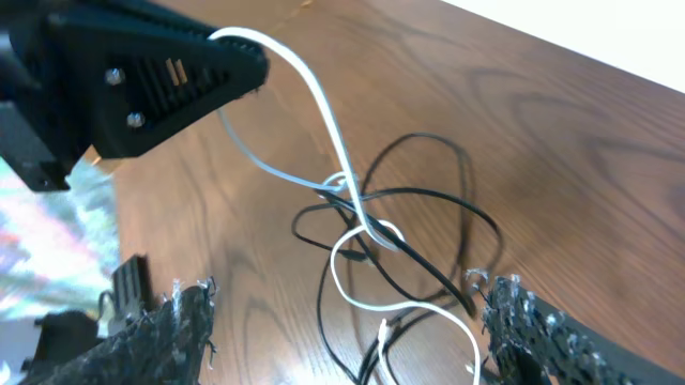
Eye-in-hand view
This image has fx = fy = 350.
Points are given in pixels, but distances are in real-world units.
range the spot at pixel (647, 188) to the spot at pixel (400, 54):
16.3 inches
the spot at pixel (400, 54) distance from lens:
24.3 inches
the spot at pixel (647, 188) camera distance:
13.8 inches
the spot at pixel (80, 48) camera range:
5.3 inches
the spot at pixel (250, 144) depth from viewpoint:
26.7 inches
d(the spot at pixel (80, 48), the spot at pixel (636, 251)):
17.7 inches
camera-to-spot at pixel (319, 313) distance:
17.5 inches
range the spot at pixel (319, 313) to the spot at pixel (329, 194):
6.9 inches
